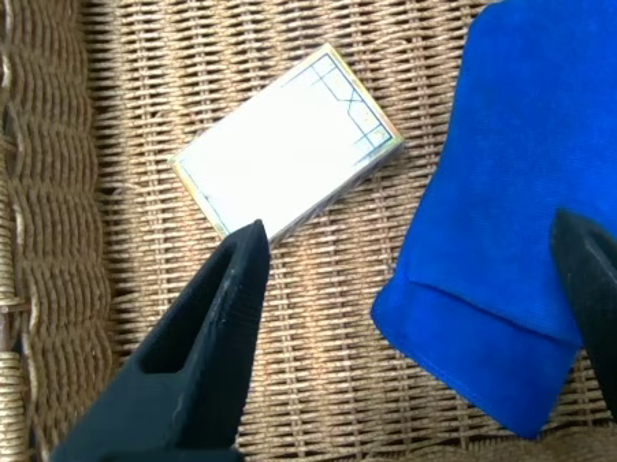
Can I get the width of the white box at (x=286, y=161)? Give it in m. 0.064 metres.
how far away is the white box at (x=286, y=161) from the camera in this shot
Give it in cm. 21.2 centimetres.
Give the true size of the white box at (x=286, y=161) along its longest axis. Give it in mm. 97 millimetres.
